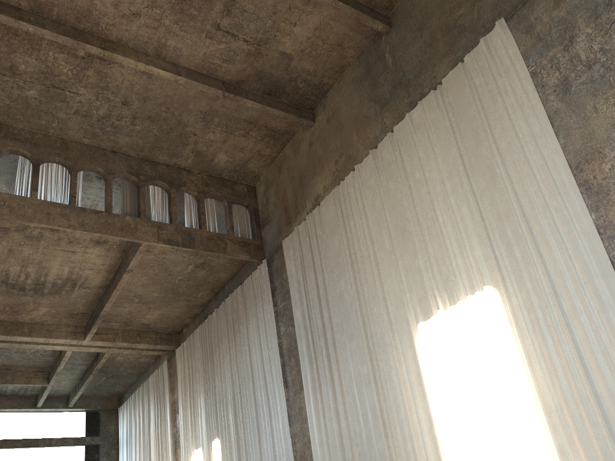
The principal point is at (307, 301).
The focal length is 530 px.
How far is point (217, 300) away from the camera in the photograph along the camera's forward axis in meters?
18.6

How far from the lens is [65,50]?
1158cm

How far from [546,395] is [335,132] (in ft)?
27.8

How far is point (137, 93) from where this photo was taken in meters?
12.9

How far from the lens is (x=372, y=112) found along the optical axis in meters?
12.1

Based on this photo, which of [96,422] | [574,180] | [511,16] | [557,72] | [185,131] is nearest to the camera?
[574,180]

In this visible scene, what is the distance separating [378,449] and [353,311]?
117 inches

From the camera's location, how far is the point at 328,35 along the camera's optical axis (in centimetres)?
1221

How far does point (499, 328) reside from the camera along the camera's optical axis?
8397 millimetres

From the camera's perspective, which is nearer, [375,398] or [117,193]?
[375,398]

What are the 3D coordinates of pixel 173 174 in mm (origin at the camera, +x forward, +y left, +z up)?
(15334, 3900, 3705)

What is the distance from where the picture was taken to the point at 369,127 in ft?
39.9

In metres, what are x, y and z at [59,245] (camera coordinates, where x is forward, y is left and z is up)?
(14.45, 6.80, 1.55)

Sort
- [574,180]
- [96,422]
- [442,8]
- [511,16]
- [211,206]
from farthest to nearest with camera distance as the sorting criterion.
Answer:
1. [96,422]
2. [211,206]
3. [442,8]
4. [511,16]
5. [574,180]

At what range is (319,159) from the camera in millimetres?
13817

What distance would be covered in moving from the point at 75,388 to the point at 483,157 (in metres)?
22.5

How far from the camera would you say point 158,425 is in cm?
2195

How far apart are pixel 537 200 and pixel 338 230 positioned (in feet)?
17.0

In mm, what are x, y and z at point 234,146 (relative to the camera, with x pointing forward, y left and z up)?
(15109, 2089, 4459)

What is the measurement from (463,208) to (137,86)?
845 cm

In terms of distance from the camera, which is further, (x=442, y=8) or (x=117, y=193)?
(x=117, y=193)

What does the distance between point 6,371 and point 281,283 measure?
14.6 m

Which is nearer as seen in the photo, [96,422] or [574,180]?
[574,180]
